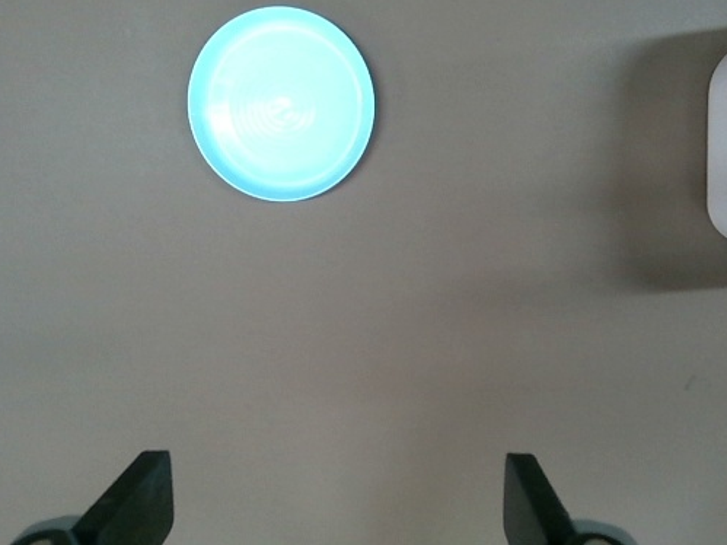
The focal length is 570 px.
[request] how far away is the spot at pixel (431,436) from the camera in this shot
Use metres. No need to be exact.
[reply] Close to 0.64 metres.
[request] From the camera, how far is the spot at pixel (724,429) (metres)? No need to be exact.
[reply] The spot at pixel (724,429) sits about 0.62 metres away.
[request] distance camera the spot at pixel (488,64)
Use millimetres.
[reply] I'd estimate 553 millimetres.
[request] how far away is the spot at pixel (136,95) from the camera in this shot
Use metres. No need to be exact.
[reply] Depth: 0.58 metres.
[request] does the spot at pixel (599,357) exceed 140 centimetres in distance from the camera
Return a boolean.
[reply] False
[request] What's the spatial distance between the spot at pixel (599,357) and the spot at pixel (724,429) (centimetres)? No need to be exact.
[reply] 17 centimetres or so.
